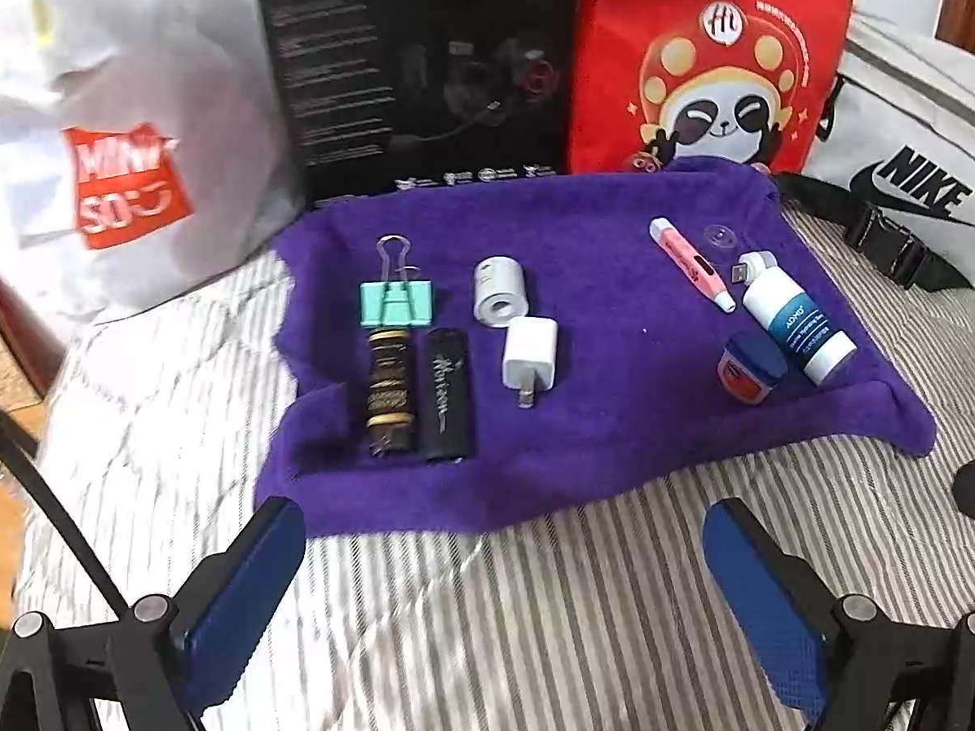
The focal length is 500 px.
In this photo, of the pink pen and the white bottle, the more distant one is the pink pen.
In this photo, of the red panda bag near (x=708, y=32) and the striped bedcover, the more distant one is the red panda bag.
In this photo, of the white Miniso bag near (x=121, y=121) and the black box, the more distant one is the black box.
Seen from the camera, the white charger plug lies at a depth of 0.251 m.
